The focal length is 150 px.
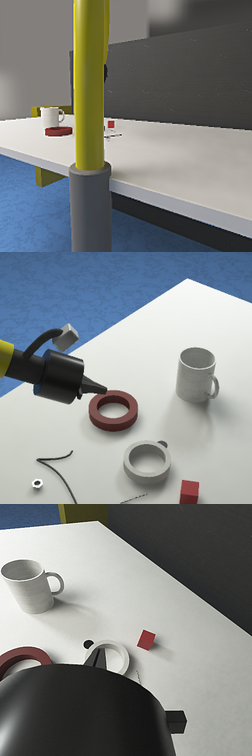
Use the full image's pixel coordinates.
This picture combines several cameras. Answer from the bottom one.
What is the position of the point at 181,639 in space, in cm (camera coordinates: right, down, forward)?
(16.1, 2.8, 41.7)

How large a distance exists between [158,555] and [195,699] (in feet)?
2.08

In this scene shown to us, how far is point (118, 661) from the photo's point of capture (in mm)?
346

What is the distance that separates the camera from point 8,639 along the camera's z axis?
33.5cm

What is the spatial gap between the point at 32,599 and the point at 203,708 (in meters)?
0.46

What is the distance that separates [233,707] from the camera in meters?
0.33

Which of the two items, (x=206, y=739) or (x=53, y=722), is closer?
(x=53, y=722)

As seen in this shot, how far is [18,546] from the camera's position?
55.0 centimetres

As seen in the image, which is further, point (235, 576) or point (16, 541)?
point (16, 541)

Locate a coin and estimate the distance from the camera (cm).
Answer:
(88, 644), 35.8 cm

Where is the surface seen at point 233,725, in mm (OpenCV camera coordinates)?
(224, 200, 305)

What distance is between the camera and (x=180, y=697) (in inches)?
12.61

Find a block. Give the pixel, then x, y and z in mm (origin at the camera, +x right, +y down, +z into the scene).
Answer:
(146,640), at (50, 25, 355)

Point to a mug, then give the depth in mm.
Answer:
(31, 590), 329 mm

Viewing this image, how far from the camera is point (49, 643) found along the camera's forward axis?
34.5 cm

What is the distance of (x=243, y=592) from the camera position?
1.638ft

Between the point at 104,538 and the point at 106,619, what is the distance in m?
0.51

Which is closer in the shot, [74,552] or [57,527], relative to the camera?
[74,552]

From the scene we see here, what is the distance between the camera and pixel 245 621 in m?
0.54

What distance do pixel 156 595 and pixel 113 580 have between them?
161 mm
